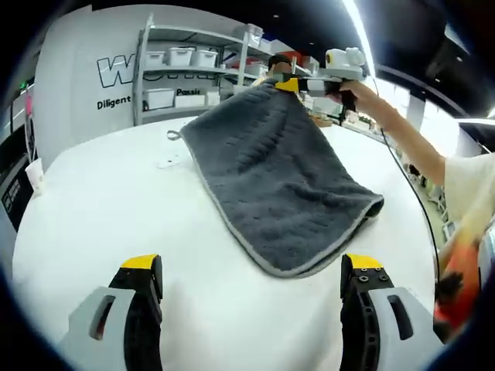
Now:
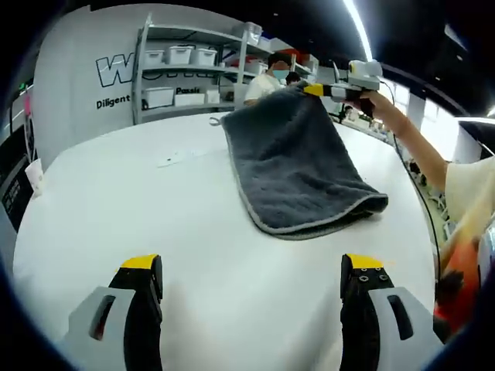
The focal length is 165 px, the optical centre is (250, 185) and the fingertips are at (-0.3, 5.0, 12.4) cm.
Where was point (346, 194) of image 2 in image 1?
[347, 205]
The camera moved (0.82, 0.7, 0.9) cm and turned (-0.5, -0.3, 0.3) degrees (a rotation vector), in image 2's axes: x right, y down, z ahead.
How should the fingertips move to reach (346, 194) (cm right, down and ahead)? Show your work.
Match in image 1: (347, 205)
Lens distortion: too large to triangulate
Depth: about 23.5 cm
Right of the camera: about 15.7 cm
Down from the camera: about 1.4 cm
Offset = (right, down, depth) - fingertips = (15.7, 1.4, 23.5) - (-0.3, 5.0, 12.4) = (16.0, -3.6, 11.1) cm
Between the fingers? no
